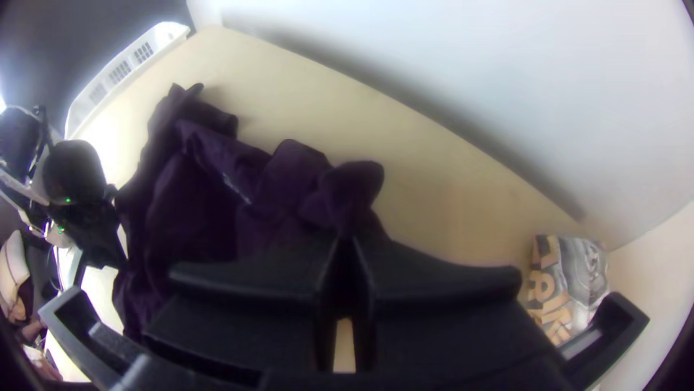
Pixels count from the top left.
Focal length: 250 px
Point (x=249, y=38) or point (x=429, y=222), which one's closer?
point (x=429, y=222)
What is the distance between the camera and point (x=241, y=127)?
38.3cm
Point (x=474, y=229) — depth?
30.2cm
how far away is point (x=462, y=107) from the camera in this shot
55.0cm
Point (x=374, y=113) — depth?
40.3cm
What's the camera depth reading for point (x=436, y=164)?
35.5cm
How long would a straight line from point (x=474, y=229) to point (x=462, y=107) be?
35.4cm
